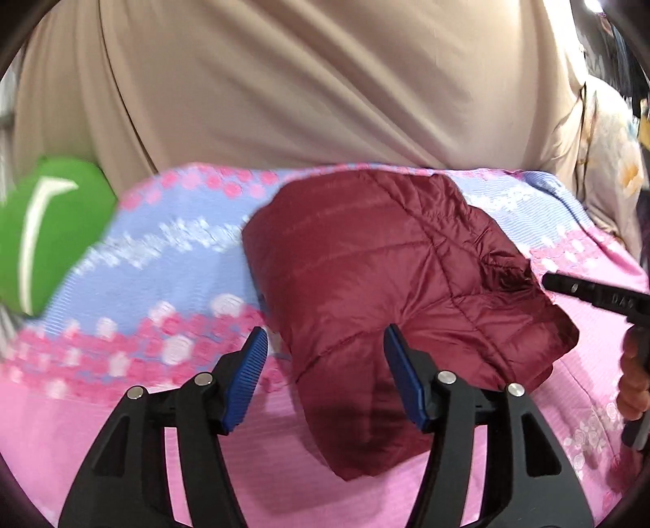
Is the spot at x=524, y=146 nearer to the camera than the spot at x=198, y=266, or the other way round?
spot at x=198, y=266

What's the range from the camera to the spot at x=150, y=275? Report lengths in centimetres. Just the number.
28.6

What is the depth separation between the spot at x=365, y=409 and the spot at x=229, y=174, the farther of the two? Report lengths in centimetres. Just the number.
28.6

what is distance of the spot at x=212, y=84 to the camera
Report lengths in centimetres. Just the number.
30.0

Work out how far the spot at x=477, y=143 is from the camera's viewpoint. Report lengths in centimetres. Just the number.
46.5

